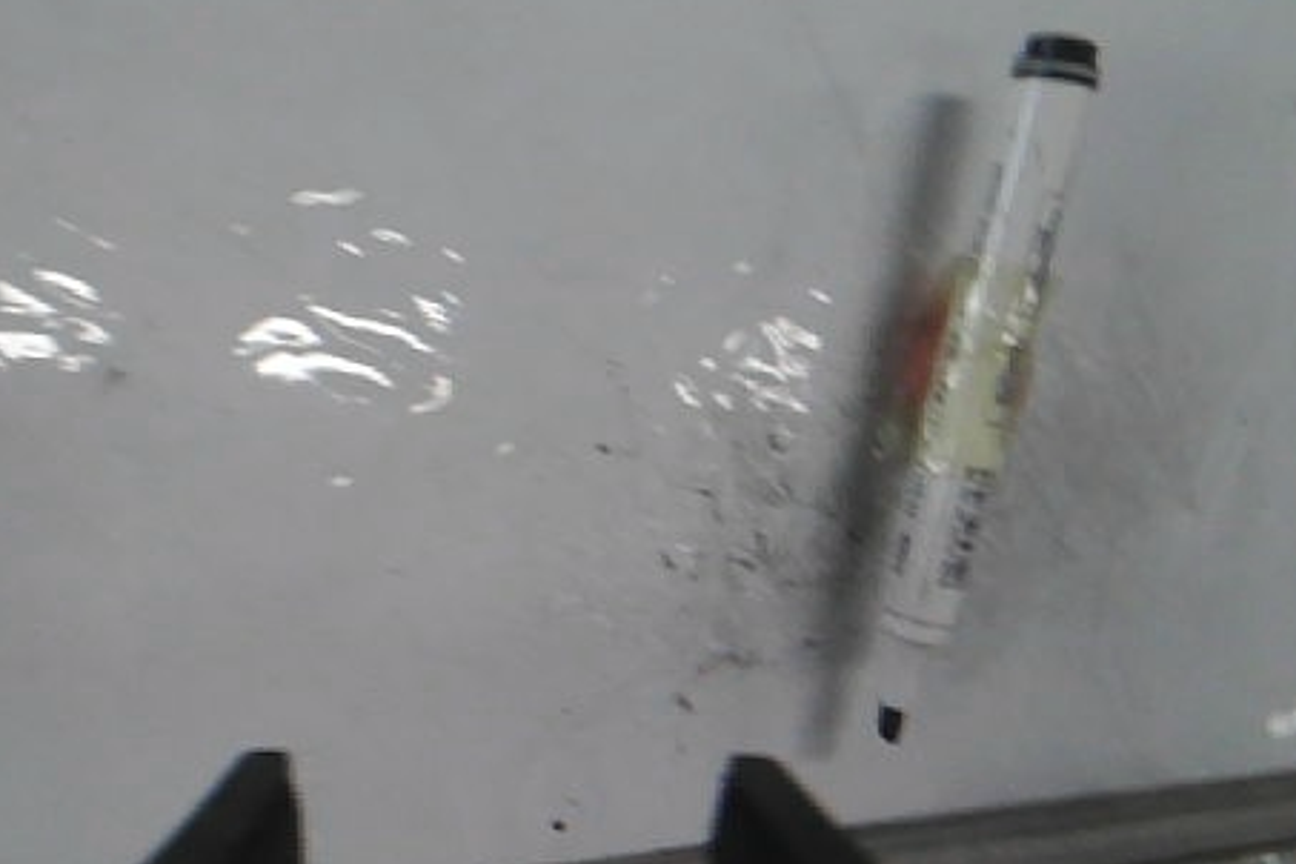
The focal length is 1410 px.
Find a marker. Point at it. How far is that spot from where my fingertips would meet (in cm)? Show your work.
Where the fingertips would meet: pixel (512, 852), depth ≈ 11.6 cm
Marker: pixel (1002, 281), depth ≈ 26.5 cm
Ahead = object depth − fingertip depth = 26.5 − 11.6 = 14.9 cm
Right of the fingertips ≈ 9.1 cm
Down from the fingertips ≈ -6.5 cm
Straight-line distance = √(ahead² + right² + down²) = √(14.9² + 9.1² + (-6.5)²) = 18.6 cm
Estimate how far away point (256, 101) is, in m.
0.223
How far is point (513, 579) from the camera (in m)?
0.256
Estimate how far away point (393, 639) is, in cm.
24.8
